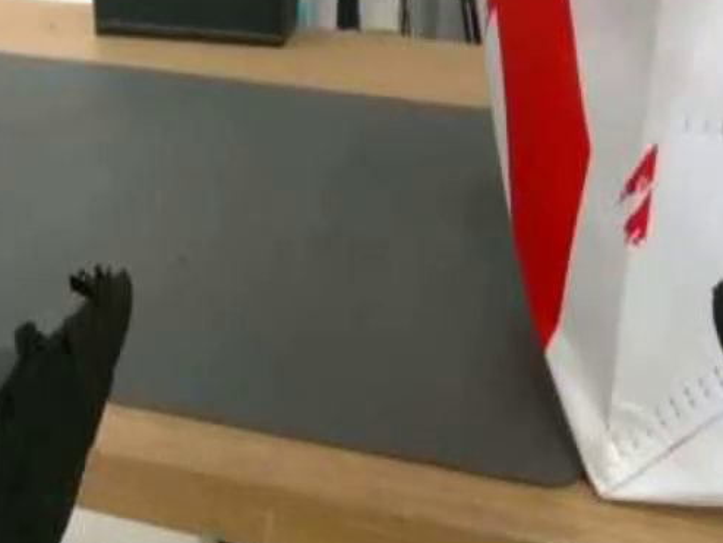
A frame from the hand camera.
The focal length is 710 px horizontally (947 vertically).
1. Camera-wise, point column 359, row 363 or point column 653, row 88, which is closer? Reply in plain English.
Should be point column 653, row 88.
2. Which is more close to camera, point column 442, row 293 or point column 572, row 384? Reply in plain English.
Point column 572, row 384 is the nearer one.
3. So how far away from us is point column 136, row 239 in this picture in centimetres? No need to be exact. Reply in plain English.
Estimated at 40 cm.
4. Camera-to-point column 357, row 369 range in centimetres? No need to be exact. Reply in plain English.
It's roughly 30 cm from the lens.
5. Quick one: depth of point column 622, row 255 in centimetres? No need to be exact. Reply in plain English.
I'd estimate 22 cm.
